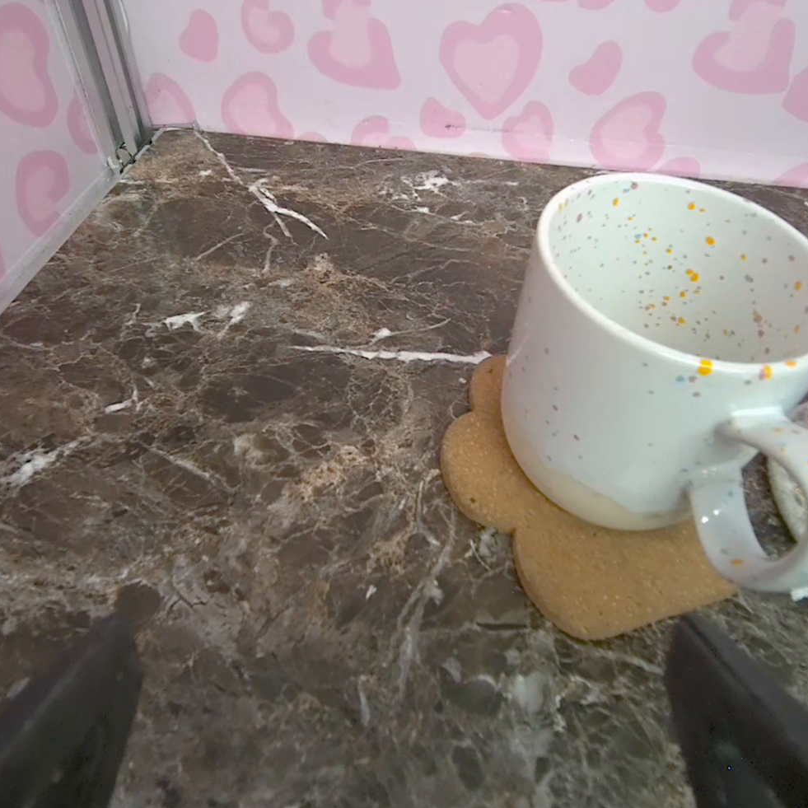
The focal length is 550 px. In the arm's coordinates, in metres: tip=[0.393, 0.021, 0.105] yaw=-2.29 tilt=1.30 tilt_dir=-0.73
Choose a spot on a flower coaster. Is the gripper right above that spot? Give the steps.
Flower coaster: at (593, 571)
Where the gripper would land: (380, 784)
Gap right in the image ≈ 0.075 m
Gap up in the image ≈ 0.055 m
Image right, in the arm's axes = (cos(yaw), sin(yaw)) = (cos(-2.29), sin(-2.29)) = (-0.659, -0.752)
Image up, in the arm's axes = (-sin(yaw), cos(yaw)) = (0.752, -0.659)
Move = gap right × image right + gap up × image up = 0.075 × (-0.659, -0.752) + 0.055 × (0.752, -0.659) = (-0.008, -0.093) m
New position = tip + move = (0.393, 0.021) + (-0.008, -0.093) = (0.385, -0.072) m
Length of the move = √((-0.008)² + (-0.093)²) = 0.093 m
Lined up (within 0.02 m)? 0.093 ≥ 0.02, so no
